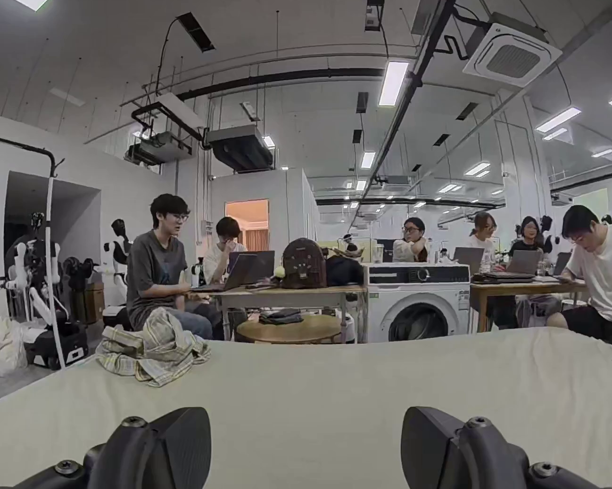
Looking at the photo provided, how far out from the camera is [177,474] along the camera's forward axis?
0.067 m

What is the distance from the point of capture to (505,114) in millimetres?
5181

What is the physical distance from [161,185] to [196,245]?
1678mm

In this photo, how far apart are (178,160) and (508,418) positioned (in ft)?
22.676

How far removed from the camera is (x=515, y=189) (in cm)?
522.6

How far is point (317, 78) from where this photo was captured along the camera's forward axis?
5.668 metres

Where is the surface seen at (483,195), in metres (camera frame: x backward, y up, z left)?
(-7.290, 1.754, -5.547)

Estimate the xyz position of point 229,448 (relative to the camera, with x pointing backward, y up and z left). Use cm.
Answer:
(-34.2, -33.1, 12.8)

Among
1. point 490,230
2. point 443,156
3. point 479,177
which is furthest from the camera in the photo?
point 443,156

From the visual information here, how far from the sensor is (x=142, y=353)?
2.134ft

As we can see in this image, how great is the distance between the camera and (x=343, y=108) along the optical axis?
6997 millimetres

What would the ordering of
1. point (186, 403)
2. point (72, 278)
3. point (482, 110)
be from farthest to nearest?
point (482, 110) > point (72, 278) > point (186, 403)

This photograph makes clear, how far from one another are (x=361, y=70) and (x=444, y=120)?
5.306m

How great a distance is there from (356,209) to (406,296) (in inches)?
276.93

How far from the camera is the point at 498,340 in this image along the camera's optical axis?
0.803 metres

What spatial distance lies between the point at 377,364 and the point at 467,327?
889 millimetres

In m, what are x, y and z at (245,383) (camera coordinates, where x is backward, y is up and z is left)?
(-0.607, -0.350, 0.154)

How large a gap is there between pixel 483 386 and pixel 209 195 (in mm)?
6730

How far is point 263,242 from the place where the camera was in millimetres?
6543

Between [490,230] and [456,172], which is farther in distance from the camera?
[456,172]

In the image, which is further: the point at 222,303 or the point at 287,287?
the point at 222,303

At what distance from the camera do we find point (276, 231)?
641.7cm

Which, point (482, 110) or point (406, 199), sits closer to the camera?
point (482, 110)
